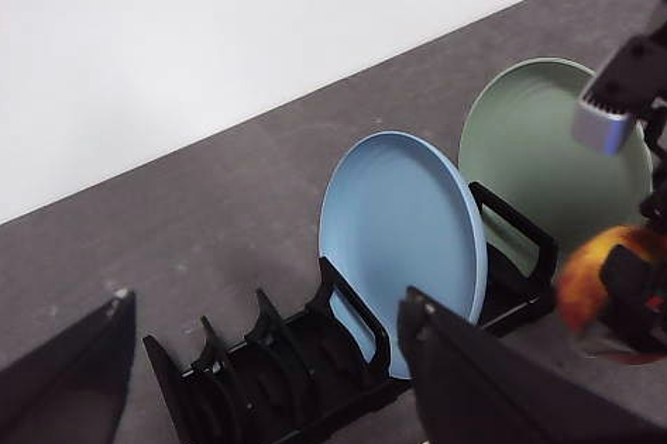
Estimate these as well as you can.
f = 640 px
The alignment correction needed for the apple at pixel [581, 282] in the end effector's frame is 15.6 centimetres to the right and 8.8 centimetres down.
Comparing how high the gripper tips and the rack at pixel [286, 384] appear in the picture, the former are higher.
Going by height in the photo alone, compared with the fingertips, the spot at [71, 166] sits higher.
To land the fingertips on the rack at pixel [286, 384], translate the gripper 1.5 centimetres to the right, 28.3 centimetres down and 33.9 centimetres forward.
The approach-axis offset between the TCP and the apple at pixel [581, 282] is 16.8 centimetres.
